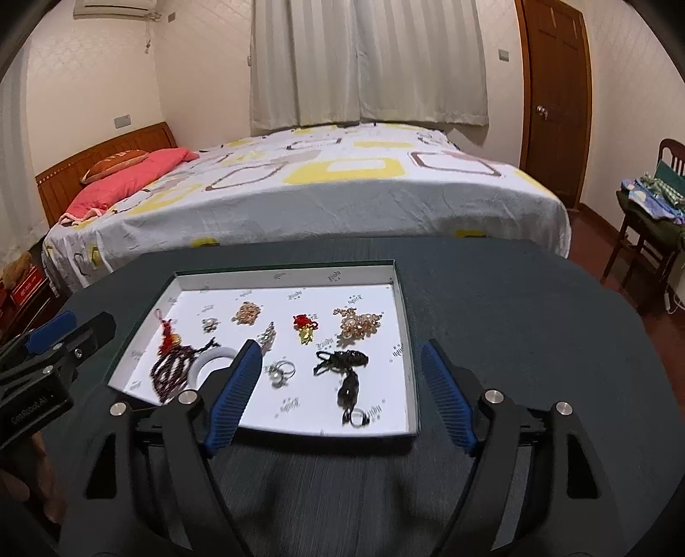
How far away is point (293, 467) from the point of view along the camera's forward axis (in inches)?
6.58

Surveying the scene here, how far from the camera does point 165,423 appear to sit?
0.06m

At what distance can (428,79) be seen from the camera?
4.248 feet

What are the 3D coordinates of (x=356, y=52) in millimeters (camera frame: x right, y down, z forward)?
(96, -1459, 1254)

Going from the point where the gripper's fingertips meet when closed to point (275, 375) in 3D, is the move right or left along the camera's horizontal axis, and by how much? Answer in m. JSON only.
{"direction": "left", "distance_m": 0.066}

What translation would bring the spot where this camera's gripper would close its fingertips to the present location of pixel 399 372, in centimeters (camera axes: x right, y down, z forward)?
(5.3, 5.2, 10.3)

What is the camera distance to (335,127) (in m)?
1.52

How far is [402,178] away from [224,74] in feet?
6.31

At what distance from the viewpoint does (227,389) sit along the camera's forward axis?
0.08m

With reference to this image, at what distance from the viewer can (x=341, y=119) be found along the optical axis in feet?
5.03

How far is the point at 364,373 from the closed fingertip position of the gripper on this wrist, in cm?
12.0

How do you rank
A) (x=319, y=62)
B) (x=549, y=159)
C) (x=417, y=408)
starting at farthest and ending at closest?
(x=549, y=159) → (x=319, y=62) → (x=417, y=408)

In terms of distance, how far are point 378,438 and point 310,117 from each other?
1833 mm

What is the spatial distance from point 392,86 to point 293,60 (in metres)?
0.69

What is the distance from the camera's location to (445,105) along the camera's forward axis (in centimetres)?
138.5

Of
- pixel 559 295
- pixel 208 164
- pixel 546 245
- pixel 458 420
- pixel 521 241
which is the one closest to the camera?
pixel 458 420

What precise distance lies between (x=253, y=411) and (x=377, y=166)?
20.48 inches

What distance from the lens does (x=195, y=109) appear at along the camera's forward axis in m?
1.57

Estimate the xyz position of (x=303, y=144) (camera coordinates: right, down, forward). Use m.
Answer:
(-0.166, -0.570, 1.025)

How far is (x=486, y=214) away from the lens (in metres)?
0.45

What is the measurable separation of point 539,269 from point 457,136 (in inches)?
64.30

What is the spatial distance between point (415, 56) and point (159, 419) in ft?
6.35

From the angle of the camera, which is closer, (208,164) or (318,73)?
(208,164)

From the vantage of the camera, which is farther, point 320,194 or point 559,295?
point 320,194

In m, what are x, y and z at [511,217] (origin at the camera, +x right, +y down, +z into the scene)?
(0.346, -0.122, 0.449)

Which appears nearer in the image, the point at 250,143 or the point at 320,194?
the point at 320,194

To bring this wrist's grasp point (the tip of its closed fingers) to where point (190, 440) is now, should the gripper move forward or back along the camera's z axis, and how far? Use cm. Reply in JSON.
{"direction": "back", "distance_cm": 7.6}
